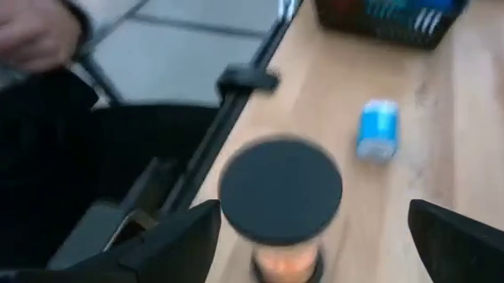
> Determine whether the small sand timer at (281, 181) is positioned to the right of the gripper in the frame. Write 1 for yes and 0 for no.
0
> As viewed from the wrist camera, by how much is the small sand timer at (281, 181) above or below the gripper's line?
Up by 1.2cm.
